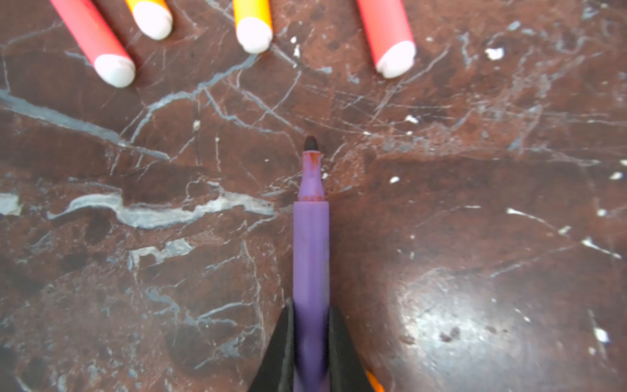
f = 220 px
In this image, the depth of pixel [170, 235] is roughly 110 millimetres.
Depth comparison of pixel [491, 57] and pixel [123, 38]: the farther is pixel [123, 38].
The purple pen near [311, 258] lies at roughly 81 millimetres from the camera.
